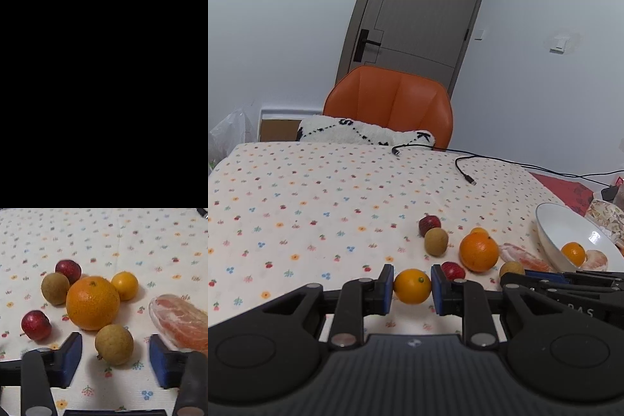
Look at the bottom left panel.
The brown-green round fruit at pixel <114, 344> sits sixteen centimetres from the camera.
